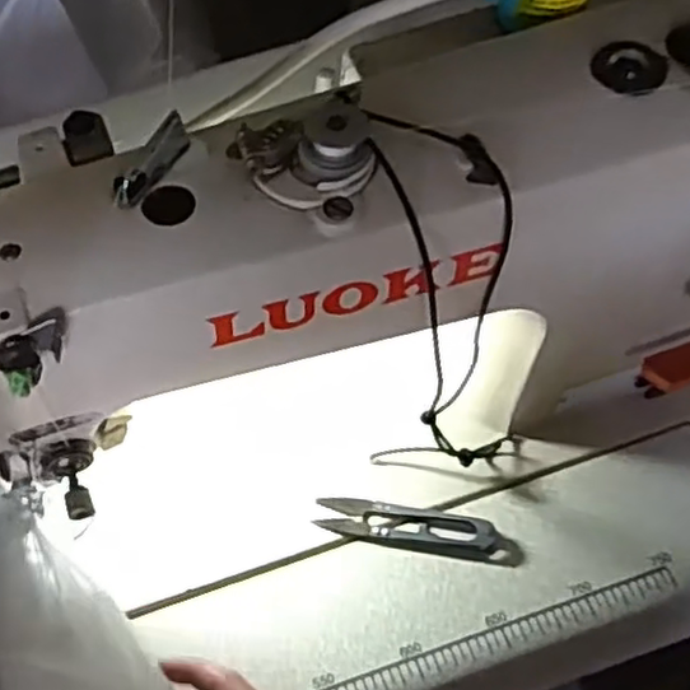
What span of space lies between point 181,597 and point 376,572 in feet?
0.370

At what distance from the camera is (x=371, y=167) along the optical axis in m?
0.350

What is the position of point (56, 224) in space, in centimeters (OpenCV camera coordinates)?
(-11.4, -4.7, 33.0)

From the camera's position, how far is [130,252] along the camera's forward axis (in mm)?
328

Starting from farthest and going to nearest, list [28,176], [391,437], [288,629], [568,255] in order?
[391,437]
[288,629]
[568,255]
[28,176]

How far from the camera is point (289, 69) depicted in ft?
1.433

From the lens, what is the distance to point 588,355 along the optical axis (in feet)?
1.648

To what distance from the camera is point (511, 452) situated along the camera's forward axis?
0.533 m

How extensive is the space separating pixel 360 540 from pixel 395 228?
22.2 cm

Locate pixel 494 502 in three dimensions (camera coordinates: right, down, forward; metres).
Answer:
(0.087, 0.094, 0.519)

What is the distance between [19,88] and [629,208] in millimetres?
926

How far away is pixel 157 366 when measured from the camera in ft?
1.161

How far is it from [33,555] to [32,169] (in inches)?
9.07

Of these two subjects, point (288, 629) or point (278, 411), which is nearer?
point (288, 629)

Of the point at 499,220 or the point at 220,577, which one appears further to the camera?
the point at 220,577

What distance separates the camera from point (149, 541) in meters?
0.494

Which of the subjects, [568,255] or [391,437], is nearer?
[568,255]

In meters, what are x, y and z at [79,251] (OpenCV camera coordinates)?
(-0.103, -0.036, 0.325)

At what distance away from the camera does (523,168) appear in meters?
0.357

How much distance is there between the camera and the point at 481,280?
384mm

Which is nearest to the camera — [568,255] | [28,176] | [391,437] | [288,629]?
[28,176]

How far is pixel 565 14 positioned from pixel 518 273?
0.129 meters

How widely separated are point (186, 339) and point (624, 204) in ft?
0.613
